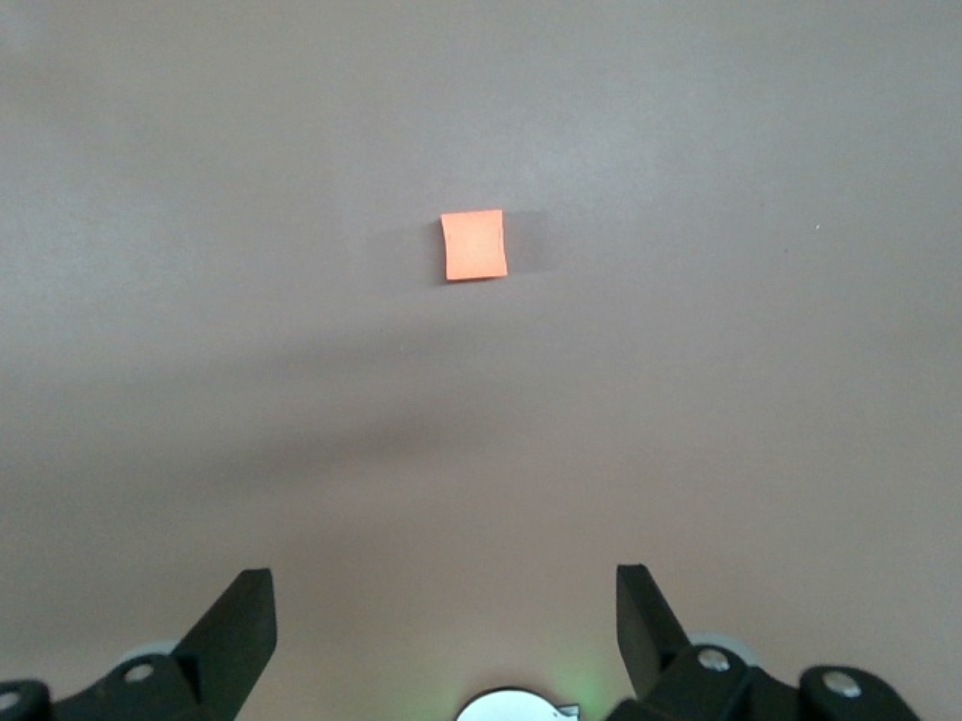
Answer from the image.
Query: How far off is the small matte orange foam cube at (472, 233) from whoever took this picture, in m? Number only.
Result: 0.596
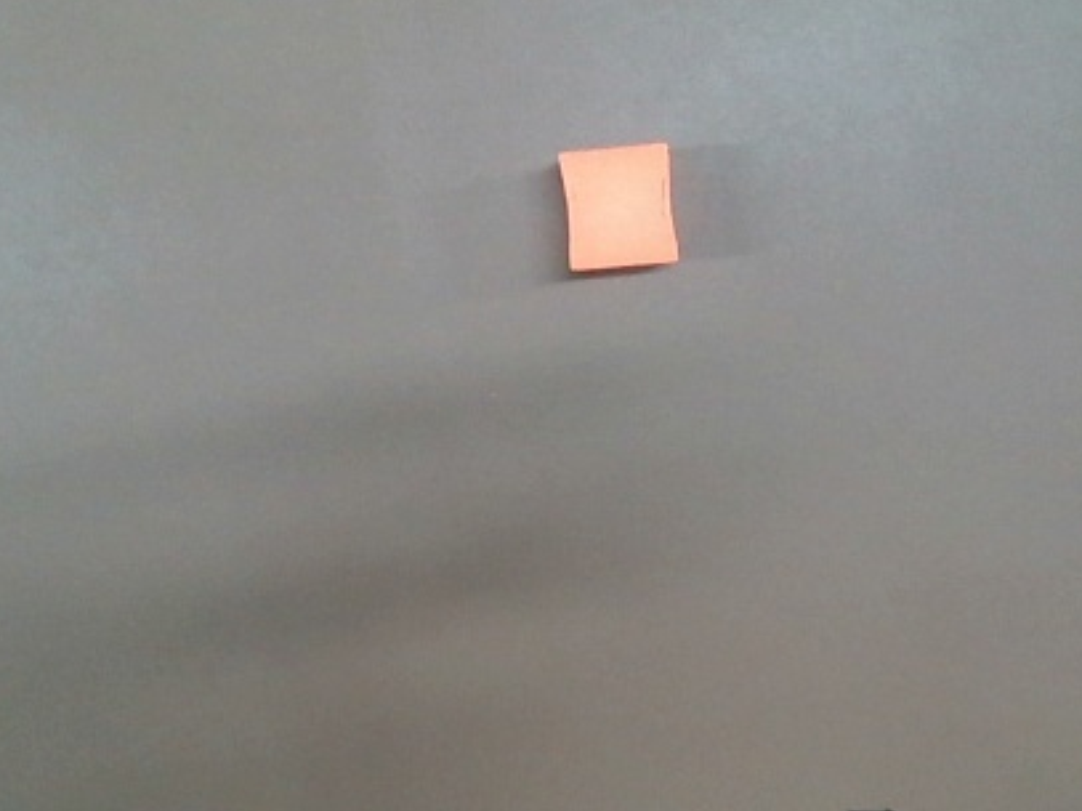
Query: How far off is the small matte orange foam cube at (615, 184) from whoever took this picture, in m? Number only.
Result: 0.588
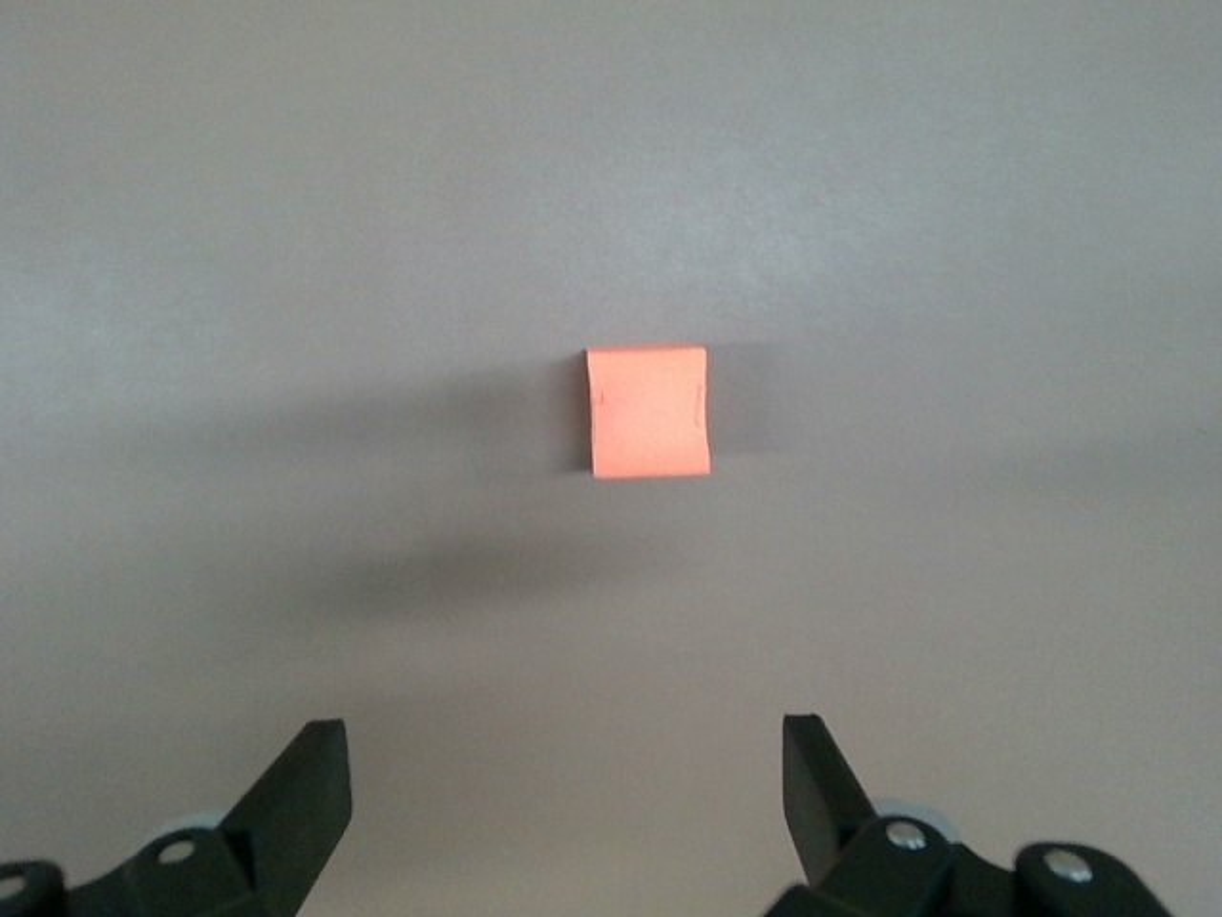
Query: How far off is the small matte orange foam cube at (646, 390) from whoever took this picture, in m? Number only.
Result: 0.382
